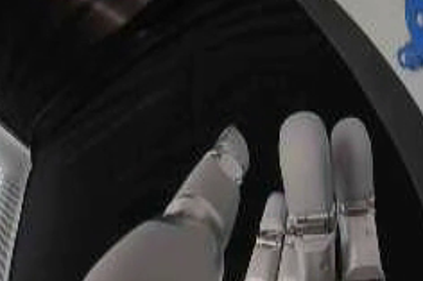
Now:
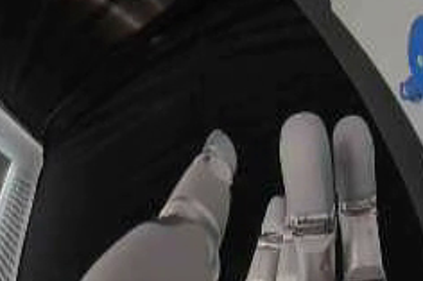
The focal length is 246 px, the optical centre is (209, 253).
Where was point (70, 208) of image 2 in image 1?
[59, 210]
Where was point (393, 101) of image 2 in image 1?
[390, 73]
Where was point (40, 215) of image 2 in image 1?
[29, 219]
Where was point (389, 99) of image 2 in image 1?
[386, 71]
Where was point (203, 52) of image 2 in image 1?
[189, 44]
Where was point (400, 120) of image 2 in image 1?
[399, 93]
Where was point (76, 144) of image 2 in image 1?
[63, 145]
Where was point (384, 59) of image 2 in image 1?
[378, 28]
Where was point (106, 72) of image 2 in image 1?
[92, 70]
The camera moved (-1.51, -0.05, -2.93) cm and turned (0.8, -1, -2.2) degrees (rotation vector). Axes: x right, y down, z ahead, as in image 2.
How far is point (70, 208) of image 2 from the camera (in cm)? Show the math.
In image 1: (59, 210)
Lens distortion: too large to triangulate
Depth by eye ≈ 118.9 cm
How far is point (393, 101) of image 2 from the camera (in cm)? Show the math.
In image 1: (390, 73)
Lens distortion: too large to triangulate
Depth by eye ≈ 22.9 cm
